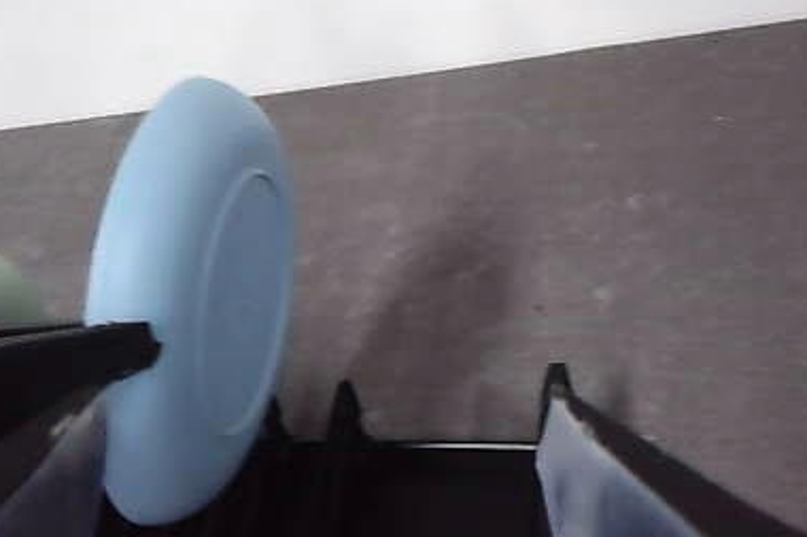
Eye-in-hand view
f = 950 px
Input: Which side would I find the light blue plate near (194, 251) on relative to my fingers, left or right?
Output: left
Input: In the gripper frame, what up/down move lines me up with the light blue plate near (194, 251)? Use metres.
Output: 0.071 m down
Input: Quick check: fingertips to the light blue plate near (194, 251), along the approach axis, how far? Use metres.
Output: around 0.230 m
